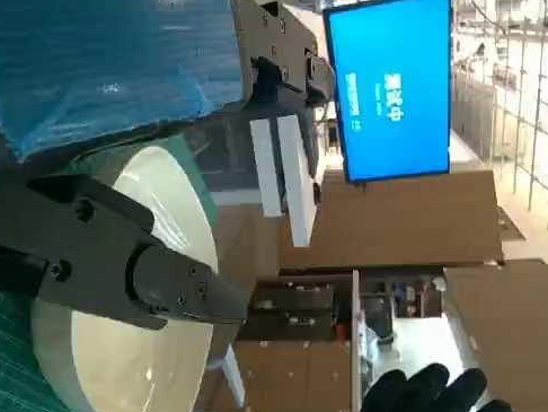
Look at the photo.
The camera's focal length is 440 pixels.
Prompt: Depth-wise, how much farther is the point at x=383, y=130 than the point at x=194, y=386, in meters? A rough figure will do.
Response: Roughly 1.0 m.

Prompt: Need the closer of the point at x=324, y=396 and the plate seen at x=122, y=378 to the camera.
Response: The closer one is the plate seen at x=122, y=378.

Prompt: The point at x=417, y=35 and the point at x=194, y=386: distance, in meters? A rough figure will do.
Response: Estimated: 1.2 m.

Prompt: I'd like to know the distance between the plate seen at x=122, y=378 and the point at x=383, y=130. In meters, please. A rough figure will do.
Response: They're about 1.2 m apart.

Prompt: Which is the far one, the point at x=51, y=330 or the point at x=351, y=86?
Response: My answer is the point at x=351, y=86.

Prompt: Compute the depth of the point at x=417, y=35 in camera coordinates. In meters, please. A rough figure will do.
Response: 1.3 m from the camera.

